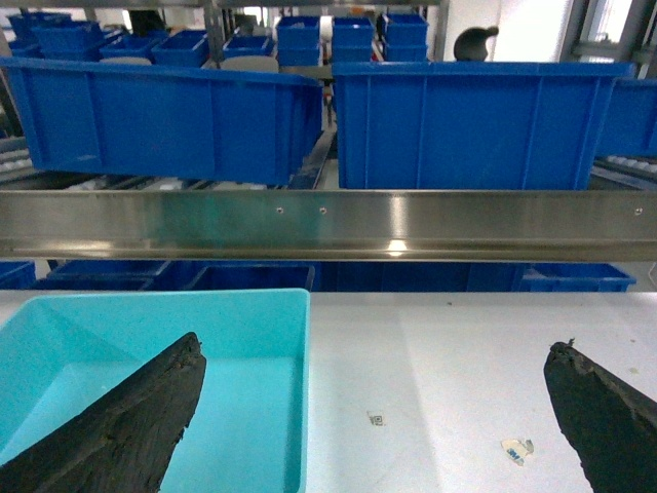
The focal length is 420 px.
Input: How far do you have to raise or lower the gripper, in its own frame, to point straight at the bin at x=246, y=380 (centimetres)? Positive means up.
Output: -29.1
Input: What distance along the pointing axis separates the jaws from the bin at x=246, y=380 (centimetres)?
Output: 25.5
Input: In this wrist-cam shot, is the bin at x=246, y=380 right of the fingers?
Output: No.
